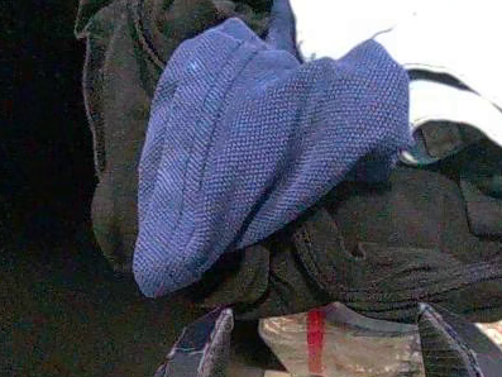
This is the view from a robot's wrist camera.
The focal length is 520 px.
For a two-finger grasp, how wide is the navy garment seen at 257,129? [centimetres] My estimate is 8.1 cm.
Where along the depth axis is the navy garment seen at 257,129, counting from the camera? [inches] 5.3 in or so.
